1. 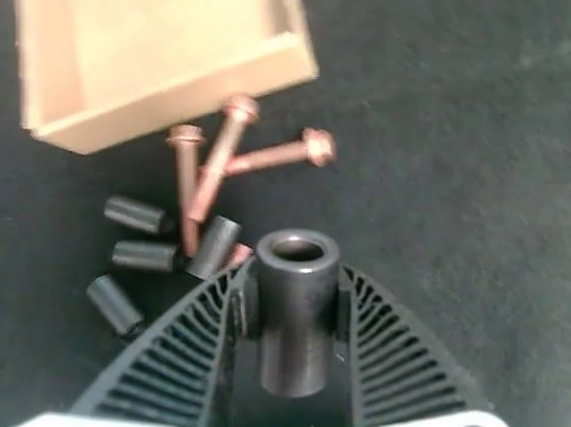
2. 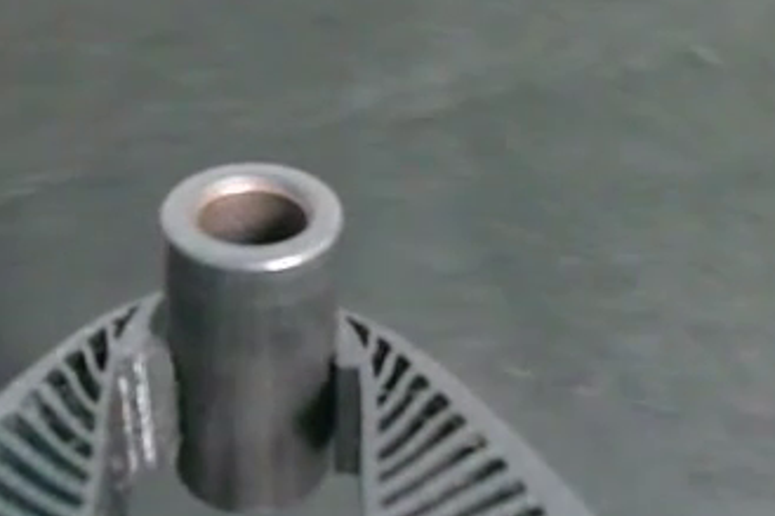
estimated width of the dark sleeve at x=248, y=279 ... 2.0cm.
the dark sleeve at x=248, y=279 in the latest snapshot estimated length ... 4.2cm.
